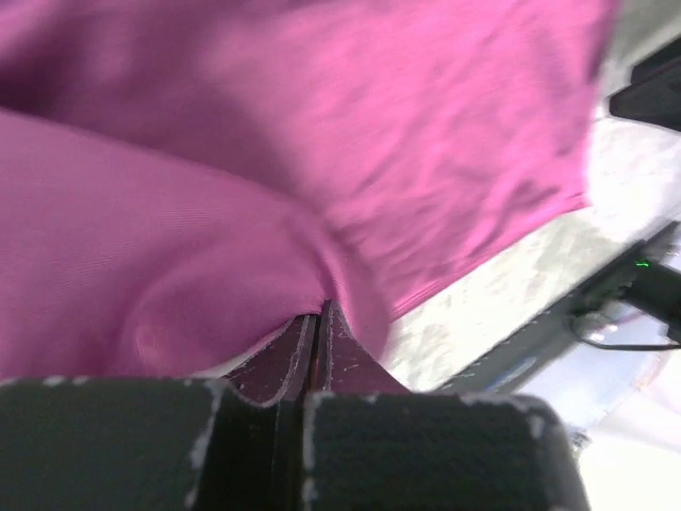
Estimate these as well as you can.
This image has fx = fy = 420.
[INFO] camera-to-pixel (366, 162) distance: 22.7 cm
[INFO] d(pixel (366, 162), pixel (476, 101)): 8.2 cm
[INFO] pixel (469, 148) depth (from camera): 26.6 cm
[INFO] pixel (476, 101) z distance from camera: 24.9 cm
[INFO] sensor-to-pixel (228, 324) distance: 18.0 cm
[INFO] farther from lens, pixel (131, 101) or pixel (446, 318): Pixel (446, 318)
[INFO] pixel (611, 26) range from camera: 28.3 cm
